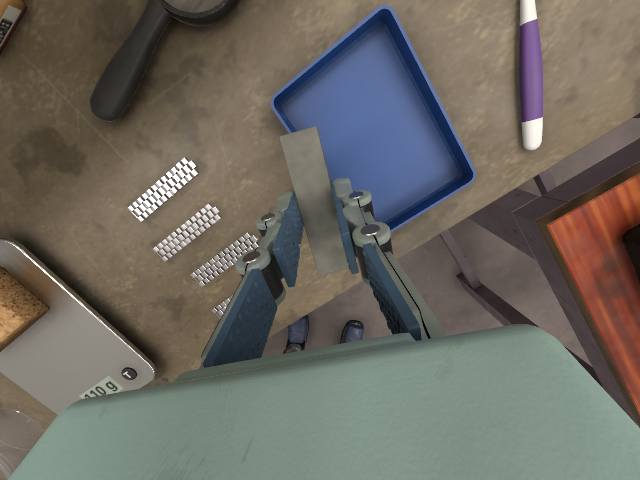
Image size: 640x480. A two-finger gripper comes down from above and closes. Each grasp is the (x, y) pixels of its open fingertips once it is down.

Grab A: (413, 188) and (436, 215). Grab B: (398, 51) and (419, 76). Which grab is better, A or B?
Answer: A

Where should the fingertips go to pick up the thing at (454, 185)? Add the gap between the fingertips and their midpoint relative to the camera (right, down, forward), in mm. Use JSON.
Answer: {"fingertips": [[414, 111], [442, 91]], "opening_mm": 26, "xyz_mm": [90, -116, 220]}

